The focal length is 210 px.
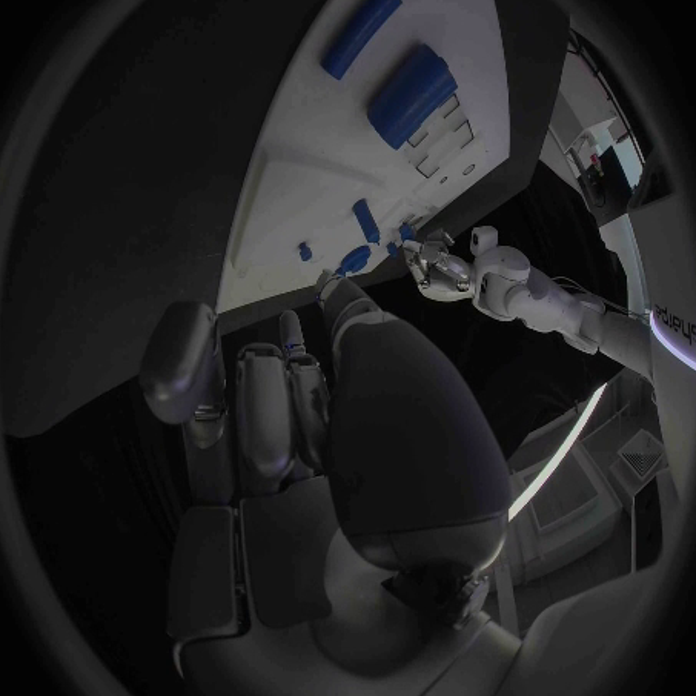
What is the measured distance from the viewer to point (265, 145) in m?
0.101

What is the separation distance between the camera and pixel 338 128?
0.385 ft

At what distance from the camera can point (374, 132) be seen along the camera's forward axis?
5.29 inches

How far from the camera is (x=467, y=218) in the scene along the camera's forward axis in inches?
20.65

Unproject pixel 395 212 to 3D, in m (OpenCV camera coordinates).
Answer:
(0.073, -0.165, 0.285)

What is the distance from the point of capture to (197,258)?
0.154m

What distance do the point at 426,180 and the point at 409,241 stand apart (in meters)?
0.126

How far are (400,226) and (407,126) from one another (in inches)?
9.76

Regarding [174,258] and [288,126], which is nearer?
[288,126]

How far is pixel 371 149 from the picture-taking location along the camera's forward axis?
0.151 m

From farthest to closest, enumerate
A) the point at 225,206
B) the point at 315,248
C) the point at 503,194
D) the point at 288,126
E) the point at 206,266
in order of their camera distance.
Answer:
the point at 503,194
the point at 315,248
the point at 206,266
the point at 225,206
the point at 288,126

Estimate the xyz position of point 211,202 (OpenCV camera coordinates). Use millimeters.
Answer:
(-101, -87, 118)

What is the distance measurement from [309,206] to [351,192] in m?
0.044

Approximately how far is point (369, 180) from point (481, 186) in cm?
33.5

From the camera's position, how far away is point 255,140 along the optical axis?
100 millimetres

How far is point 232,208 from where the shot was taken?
13.7 cm

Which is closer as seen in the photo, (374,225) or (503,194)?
(374,225)
